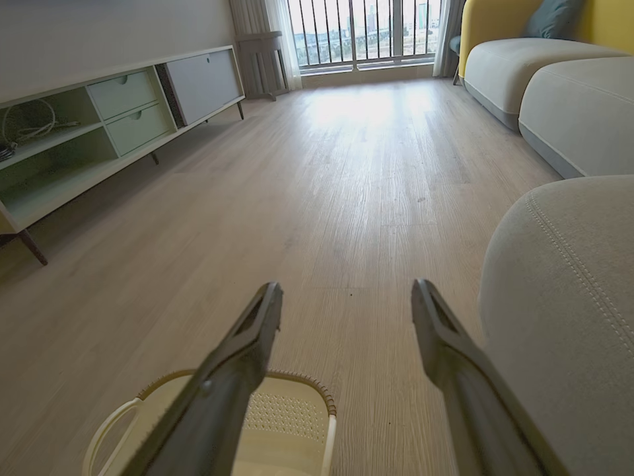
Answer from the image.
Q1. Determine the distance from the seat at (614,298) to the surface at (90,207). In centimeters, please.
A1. 185.4 cm.

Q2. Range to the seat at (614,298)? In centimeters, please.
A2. 25.4 cm.

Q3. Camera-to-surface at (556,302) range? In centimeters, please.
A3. 30.9 cm.

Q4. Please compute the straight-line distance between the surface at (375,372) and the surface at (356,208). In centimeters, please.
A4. 66.7 cm.

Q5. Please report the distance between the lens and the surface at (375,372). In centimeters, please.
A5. 62.6 cm.

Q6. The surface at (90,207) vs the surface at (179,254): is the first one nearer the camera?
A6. No.

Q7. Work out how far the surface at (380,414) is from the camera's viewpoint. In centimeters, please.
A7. 55.7 cm.

